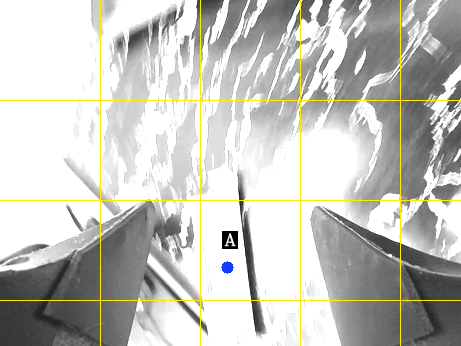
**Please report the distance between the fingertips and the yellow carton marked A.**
15.6 cm

